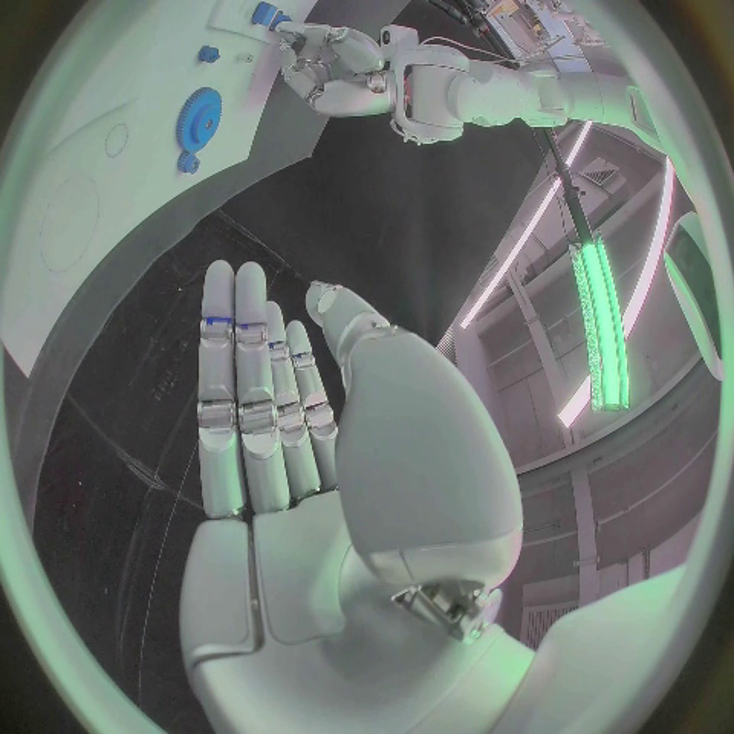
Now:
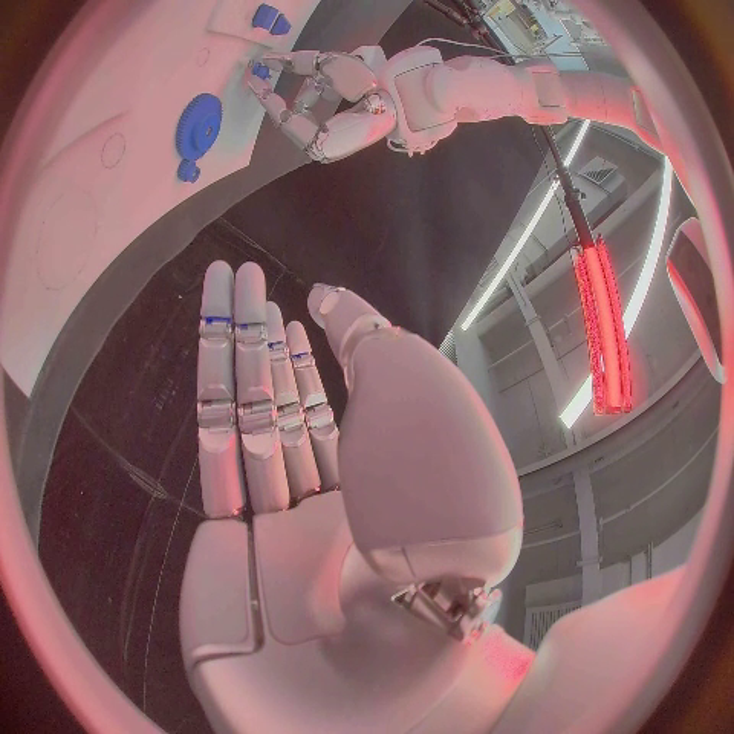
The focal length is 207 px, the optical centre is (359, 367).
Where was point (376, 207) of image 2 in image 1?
[376, 203]
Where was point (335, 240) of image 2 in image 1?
[335, 236]
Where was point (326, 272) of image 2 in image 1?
[325, 268]
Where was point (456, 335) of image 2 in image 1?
[455, 333]
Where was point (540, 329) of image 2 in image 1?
[540, 329]
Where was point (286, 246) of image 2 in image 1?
[286, 241]
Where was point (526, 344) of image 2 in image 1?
[526, 344]
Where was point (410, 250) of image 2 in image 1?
[410, 246]
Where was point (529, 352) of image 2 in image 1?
[529, 351]
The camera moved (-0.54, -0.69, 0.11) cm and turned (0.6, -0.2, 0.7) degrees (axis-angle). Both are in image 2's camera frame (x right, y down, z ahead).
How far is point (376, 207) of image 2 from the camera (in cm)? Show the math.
Same point in image 1: (376, 203)
Lens distortion: too large to triangulate
Estimated depth ≈ 80.5 cm
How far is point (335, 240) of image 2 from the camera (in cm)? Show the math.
Same point in image 1: (335, 236)
Lens distortion: too large to triangulate
Estimated depth ≈ 88.3 cm
